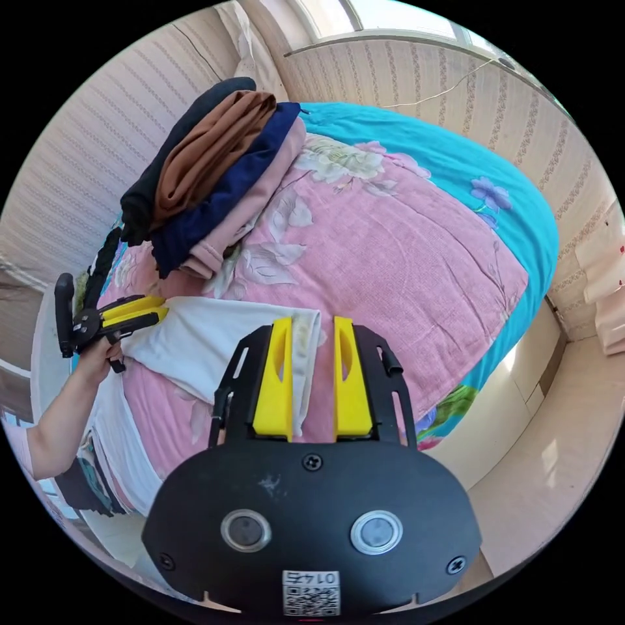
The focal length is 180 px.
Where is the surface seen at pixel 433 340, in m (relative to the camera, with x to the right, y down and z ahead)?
(0.092, 0.017, 0.119)

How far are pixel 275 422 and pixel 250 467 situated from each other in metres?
0.020

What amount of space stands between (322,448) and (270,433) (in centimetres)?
2.1

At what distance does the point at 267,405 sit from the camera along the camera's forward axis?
0.216 ft

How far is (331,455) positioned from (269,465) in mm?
18

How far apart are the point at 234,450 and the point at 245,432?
11 millimetres

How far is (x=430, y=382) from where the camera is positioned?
0.115 metres

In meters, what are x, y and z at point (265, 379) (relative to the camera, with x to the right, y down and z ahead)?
(-0.020, 0.027, 0.077)

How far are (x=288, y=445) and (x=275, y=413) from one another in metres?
0.017

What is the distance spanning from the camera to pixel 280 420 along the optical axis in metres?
0.061

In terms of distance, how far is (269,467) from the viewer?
0.042 metres

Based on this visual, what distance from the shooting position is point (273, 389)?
0.238 ft

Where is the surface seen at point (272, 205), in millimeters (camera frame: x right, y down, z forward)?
(-50, -142, 203)

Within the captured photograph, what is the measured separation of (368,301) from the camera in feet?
0.469

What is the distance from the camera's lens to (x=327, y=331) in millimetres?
150

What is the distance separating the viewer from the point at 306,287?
165mm

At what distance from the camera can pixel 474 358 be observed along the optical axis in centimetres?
10.6

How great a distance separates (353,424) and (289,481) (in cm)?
3.1
